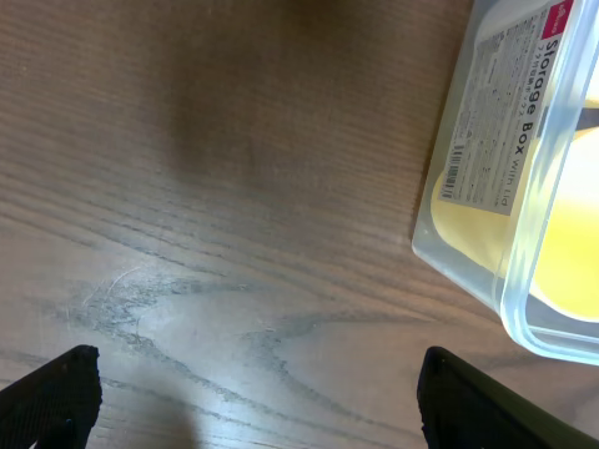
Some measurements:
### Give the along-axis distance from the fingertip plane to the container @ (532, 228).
about 0.054 m

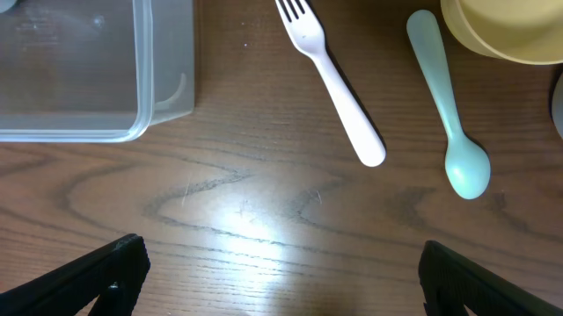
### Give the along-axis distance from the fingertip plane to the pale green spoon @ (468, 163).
about 0.137 m

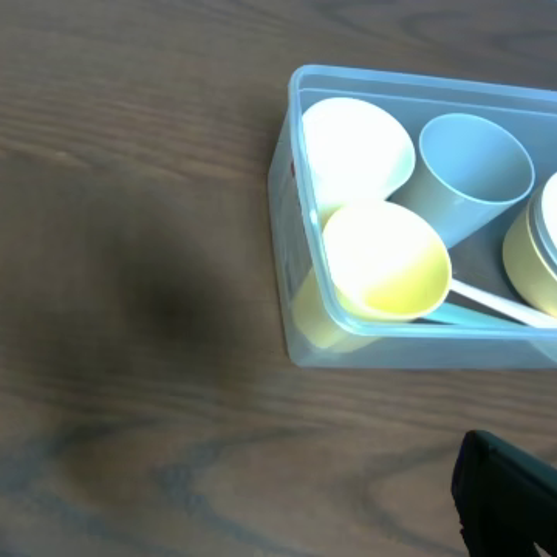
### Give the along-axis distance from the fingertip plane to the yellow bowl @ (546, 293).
about 0.250 m

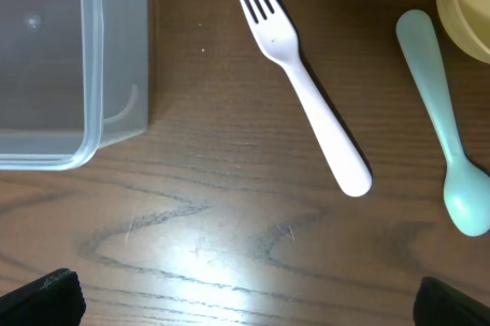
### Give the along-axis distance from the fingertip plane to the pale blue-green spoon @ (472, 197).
about 0.136 m

